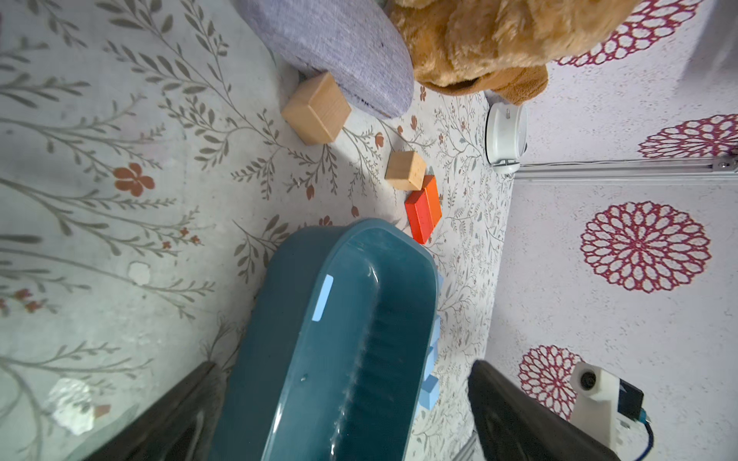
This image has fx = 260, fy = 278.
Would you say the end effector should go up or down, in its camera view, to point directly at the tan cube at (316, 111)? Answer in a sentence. For the jaws to point directly at the tan cube at (316, 111), the camera frame direction is up.
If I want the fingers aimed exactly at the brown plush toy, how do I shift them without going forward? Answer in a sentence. Lining the jaws up with the brown plush toy requires a translation of 8.9 centimeters to the right and 11.3 centimeters up.
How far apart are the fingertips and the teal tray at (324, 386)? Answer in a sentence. Measured from the fingertips, the teal tray is 14.6 centimeters away.
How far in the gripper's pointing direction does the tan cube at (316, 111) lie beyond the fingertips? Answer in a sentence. Projected onto the approach axis, the distance from the fingertips to the tan cube at (316, 111) comes to 11.4 centimeters.
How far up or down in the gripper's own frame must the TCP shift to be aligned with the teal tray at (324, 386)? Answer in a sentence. The up/down move of the end effector in its own frame that lines it up with the teal tray at (324, 386) is 12.2 centimeters down.
